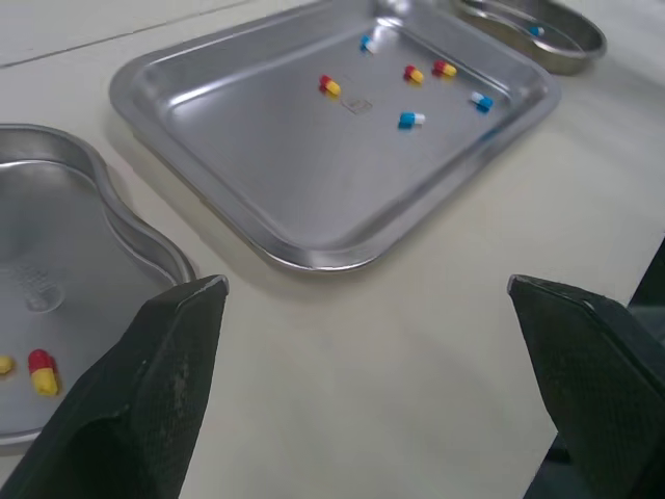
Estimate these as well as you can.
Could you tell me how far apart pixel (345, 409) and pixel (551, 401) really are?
112 mm.

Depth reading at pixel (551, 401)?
84 mm.

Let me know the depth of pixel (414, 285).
224 mm.

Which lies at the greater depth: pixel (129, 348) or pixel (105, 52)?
Pixel (105, 52).

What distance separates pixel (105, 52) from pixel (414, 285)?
282 mm.

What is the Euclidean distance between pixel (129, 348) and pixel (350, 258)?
137 mm.

